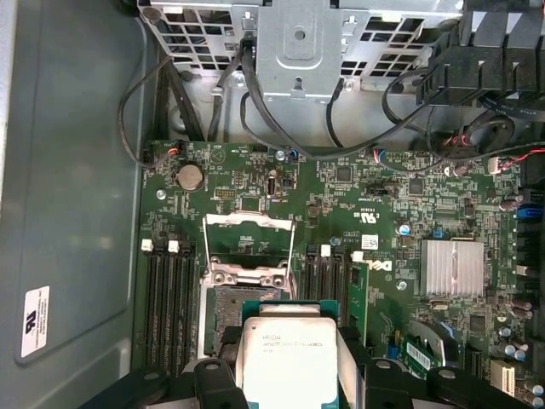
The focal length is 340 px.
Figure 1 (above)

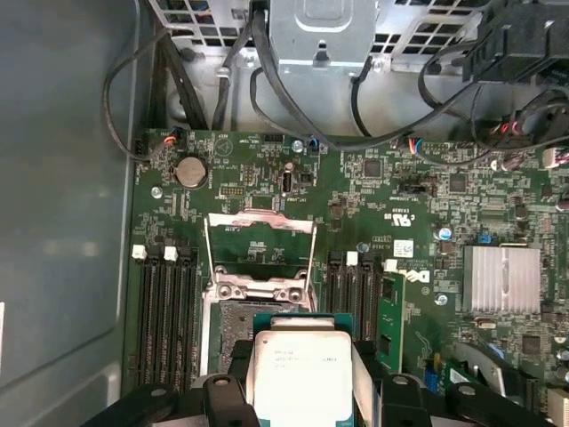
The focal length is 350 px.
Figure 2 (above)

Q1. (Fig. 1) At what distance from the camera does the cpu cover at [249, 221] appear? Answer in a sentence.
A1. The cpu cover at [249, 221] appears at a camera distance of 26.5 cm.

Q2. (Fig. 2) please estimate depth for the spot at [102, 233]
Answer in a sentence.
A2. The range from the camera to the spot at [102, 233] is 20.9 cm.

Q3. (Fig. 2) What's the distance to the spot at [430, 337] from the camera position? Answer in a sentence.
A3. Seen from the camera, the spot at [430, 337] lies at a depth of 23.3 cm.

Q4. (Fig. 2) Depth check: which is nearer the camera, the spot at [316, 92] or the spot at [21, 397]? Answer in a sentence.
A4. Of the spot at [21, 397] and the spot at [316, 92], the one nearer the lens is the spot at [21, 397].

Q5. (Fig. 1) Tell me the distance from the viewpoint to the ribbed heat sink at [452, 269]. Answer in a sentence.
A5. The ribbed heat sink at [452, 269] is at a depth of 25.7 cm.

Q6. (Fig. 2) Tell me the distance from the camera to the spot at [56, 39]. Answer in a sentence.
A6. The range from the camera to the spot at [56, 39] is 16.0 cm.

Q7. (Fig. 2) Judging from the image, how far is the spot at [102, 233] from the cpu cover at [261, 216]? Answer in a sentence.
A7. The direct distance between the spot at [102, 233] and the cpu cover at [261, 216] works out to 9.8 cm.

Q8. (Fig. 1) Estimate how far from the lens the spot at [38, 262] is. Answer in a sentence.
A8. The depth of the spot at [38, 262] is 16.1 cm.

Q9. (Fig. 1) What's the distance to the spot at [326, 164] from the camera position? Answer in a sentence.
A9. The distance from the camera to the spot at [326, 164] comes out to 27.2 cm.

